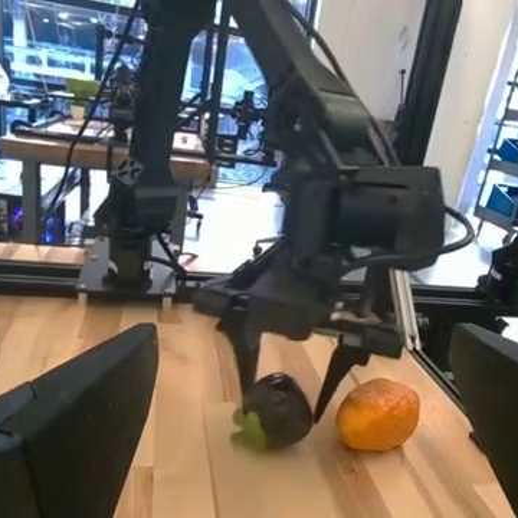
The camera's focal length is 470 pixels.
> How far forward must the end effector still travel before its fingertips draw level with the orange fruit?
9.2 in
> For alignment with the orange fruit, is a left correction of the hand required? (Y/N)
N
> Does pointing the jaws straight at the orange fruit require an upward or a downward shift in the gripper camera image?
down
